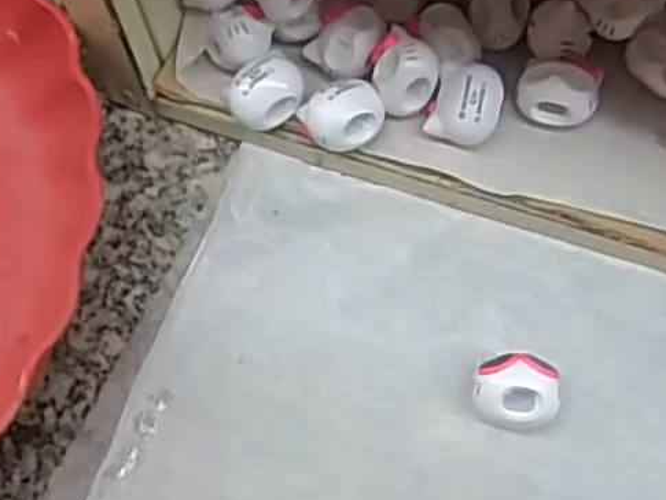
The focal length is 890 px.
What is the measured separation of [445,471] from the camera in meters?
0.270

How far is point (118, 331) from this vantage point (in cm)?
29.3

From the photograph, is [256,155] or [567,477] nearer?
[567,477]

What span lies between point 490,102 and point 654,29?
6.0cm

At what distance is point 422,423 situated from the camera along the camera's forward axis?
10.83 inches

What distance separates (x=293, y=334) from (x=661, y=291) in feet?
0.392

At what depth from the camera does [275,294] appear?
288 mm

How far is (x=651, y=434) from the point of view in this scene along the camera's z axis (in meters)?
0.270

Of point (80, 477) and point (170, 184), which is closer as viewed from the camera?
point (80, 477)

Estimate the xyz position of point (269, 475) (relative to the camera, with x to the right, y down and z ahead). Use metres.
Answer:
(-0.019, 0.069, 0.271)

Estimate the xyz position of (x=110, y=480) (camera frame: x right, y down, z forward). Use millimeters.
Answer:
(-67, 70, 270)

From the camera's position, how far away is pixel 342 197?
1.001 feet

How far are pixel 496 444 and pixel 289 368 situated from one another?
0.224ft

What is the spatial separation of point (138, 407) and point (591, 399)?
14.0 centimetres

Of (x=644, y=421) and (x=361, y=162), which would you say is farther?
(x=361, y=162)

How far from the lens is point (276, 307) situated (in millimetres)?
287

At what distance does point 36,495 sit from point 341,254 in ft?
0.398

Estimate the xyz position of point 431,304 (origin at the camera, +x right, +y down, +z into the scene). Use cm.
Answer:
(3.2, 1.8, 28.8)

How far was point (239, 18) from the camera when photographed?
11.32 inches

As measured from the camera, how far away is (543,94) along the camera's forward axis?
0.928 feet

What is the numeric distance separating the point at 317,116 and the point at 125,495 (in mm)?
131
